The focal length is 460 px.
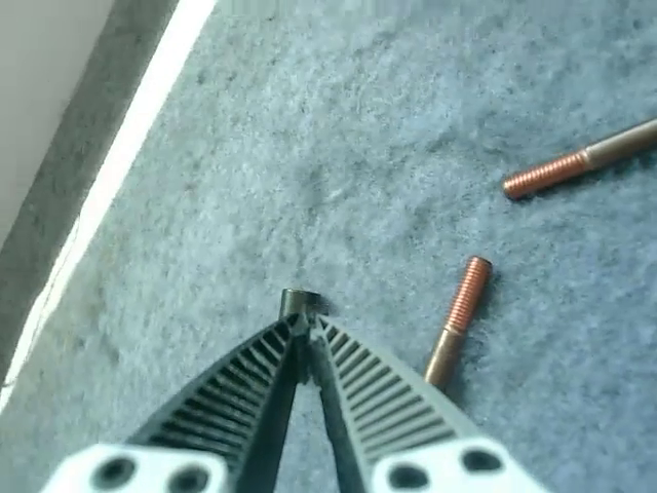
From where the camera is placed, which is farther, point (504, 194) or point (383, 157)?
point (383, 157)

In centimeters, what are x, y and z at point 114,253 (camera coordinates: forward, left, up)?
(32.5, 15.0, -0.6)

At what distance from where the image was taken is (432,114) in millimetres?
204

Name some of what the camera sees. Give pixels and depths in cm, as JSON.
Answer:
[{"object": "copper bolt", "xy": [459, 318], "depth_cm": 17.2}]

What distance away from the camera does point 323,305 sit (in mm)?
216

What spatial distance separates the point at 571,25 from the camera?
0.584 feet

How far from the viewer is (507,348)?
6.58 inches

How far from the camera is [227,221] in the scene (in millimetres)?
265

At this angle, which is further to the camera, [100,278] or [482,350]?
[100,278]

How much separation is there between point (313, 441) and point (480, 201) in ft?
0.41

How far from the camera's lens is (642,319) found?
0.15 metres

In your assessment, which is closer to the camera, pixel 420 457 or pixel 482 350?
pixel 420 457

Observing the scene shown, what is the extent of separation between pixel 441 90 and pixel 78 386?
296 mm

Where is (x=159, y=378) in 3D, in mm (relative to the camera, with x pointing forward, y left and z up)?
(270, 98, -77)

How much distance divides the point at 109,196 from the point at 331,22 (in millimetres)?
207

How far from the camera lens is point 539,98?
0.18 meters

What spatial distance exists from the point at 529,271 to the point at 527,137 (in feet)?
0.17

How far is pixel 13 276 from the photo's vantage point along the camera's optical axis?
1.341 feet
